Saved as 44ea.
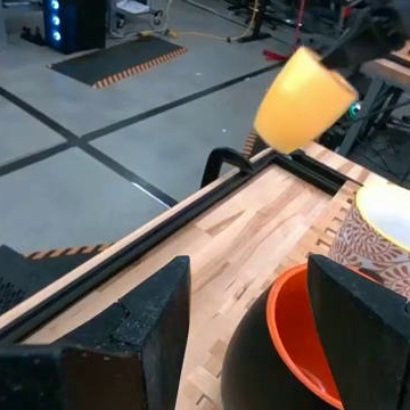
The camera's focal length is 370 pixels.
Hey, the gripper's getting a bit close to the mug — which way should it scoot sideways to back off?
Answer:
Left.
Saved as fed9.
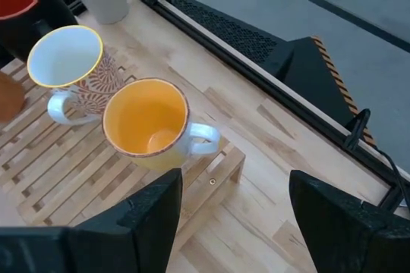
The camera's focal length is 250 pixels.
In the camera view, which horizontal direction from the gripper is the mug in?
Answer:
Left.
